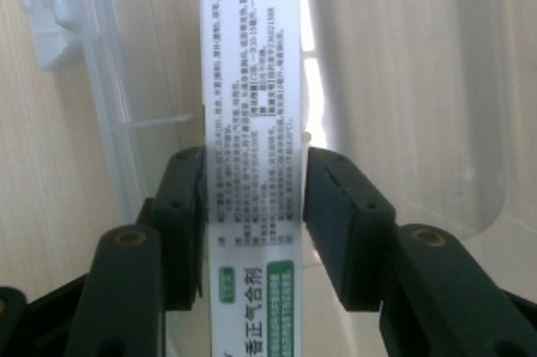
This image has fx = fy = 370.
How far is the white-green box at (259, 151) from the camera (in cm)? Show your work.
Physical size ~ 2.6 cm
Endpoints: (205, 153), (301, 150)
Apparent size = sqrt((301 - 205)**2 + (153 - 150)**2) = 96 px
Depth = focal length * physical size / apparent size = 370 * 2.6 / 96 = 10.0 cm
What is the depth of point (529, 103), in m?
0.20
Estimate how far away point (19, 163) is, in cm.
20.3
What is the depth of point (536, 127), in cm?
20.7
